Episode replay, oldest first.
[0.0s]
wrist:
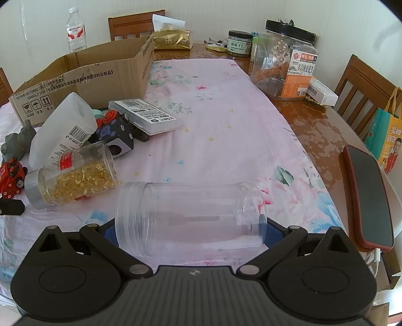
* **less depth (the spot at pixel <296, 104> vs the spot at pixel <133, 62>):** The spot at pixel <133, 62>
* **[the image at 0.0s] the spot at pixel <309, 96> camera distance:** 0.300 meters
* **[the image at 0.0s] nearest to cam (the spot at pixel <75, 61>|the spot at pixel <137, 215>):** The spot at pixel <137, 215>
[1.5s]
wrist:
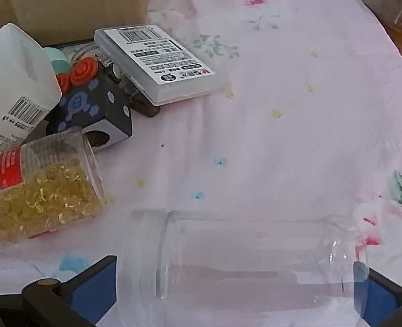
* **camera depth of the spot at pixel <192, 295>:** 0.112 meters
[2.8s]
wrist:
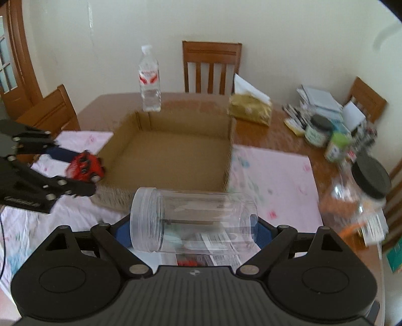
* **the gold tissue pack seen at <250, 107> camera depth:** 0.503 meters
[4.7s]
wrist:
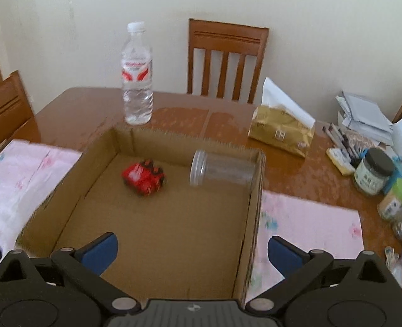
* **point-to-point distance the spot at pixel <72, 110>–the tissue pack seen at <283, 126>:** 0.514 meters
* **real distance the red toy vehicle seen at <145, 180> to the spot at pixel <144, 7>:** 1.098 meters
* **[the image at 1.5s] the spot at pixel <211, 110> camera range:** 0.225 meters
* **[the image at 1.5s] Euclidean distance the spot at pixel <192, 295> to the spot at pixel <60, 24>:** 0.229 meters
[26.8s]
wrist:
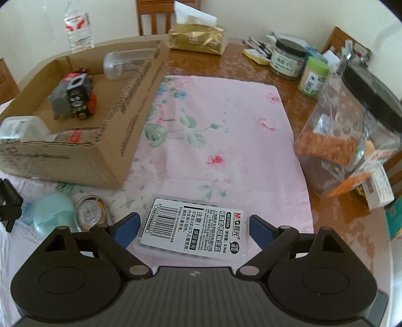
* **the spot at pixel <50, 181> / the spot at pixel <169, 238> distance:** 0.174 meters
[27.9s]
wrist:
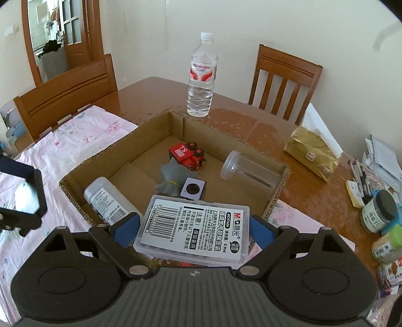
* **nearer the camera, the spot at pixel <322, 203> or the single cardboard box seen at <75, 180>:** The single cardboard box seen at <75, 180>
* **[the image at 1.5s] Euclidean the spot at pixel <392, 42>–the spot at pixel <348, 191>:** 0.168 meters
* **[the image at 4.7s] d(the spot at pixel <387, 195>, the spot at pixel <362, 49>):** 1.002 meters
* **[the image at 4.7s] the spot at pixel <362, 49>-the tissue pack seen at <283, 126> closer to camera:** The tissue pack seen at <283, 126>
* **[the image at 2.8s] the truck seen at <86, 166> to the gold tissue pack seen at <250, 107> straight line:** 0.462 meters
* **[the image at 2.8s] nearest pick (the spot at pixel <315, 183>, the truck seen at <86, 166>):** The truck seen at <86, 166>
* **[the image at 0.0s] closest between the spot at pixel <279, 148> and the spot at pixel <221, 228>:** The spot at pixel <221, 228>
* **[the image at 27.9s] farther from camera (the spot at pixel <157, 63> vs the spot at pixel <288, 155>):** The spot at pixel <157, 63>
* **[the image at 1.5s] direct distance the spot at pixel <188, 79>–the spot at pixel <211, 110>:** 0.025 meters
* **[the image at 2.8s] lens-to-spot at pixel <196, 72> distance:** 1.138 meters
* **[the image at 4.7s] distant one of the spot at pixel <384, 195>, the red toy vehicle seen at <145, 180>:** The spot at pixel <384, 195>
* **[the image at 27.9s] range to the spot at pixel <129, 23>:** 1.199 meters
